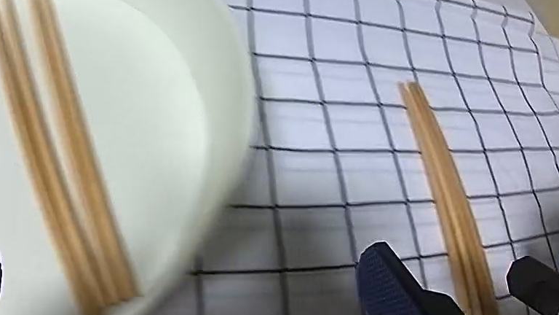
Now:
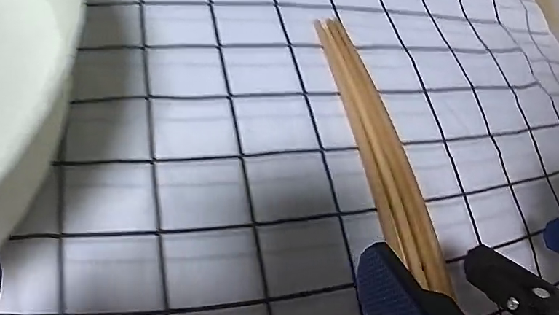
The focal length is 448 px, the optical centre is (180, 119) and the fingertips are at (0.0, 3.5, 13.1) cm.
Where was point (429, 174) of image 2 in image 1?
[486, 225]
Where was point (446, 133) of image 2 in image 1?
[500, 189]
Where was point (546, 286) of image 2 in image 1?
out of view
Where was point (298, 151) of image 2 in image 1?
[389, 202]
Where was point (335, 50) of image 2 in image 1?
[416, 111]
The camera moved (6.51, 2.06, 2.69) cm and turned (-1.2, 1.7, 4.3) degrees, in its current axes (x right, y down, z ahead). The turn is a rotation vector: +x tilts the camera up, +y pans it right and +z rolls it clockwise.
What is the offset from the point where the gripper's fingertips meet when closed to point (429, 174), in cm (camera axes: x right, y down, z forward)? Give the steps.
In image 1: (486, 225)
Lens distortion: too large to triangulate
Depth by eye ≈ 24.2 cm
Right of the camera ≈ 15.3 cm
Down from the camera ≈ 3.4 cm
Offset = (right, down, depth) − fingertips = (15.3, 3.4, 24.2) − (0.0, 3.5, 13.1) = (15.3, -0.1, 11.1) cm
Would the fingertips close on that exact spot? no
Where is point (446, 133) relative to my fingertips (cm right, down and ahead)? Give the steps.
In image 1: (500, 189)
Lens distortion: too large to triangulate
Depth by eye ≈ 26.0 cm
Right of the camera ≈ 17.7 cm
Down from the camera ≈ 1.0 cm
Offset = (right, down, depth) − fingertips = (17.7, 1.0, 26.0) − (0.0, 3.5, 13.1) = (17.7, -2.5, 12.9) cm
Would the fingertips close on that exact spot? no
